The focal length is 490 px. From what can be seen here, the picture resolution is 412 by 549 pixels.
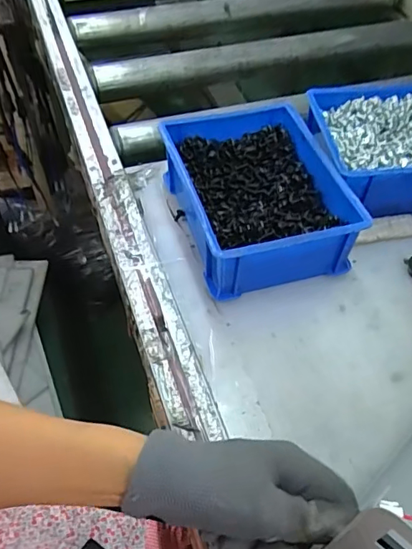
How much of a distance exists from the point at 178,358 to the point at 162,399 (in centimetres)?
4.0

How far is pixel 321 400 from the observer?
0.385m

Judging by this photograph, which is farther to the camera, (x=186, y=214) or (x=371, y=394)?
(x=186, y=214)

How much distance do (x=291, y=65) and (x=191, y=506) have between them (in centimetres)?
73.9

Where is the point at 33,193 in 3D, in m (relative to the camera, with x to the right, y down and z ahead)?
(-0.451, -0.196, 1.338)

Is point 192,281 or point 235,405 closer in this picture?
point 235,405

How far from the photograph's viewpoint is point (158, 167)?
0.581m

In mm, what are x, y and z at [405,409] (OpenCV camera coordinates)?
(161, 111, 378)

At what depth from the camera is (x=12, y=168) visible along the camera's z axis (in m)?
1.221

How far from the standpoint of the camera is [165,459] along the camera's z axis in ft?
0.863

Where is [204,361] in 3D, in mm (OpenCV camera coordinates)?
(-1, 76, 407)

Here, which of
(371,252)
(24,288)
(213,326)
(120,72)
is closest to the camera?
(213,326)

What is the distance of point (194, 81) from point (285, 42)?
0.155 metres

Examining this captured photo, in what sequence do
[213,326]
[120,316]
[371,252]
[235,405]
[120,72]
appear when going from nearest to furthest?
[235,405] < [213,326] < [371,252] < [120,72] < [120,316]

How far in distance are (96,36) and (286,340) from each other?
659 mm

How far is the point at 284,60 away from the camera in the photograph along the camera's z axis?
818mm

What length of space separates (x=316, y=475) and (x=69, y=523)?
10.30 inches

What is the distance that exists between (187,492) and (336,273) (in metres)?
0.279

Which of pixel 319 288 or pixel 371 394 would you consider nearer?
pixel 371 394

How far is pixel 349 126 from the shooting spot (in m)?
0.546

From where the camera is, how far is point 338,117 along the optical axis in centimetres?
55.4

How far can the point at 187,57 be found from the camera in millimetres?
770

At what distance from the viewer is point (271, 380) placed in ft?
1.300
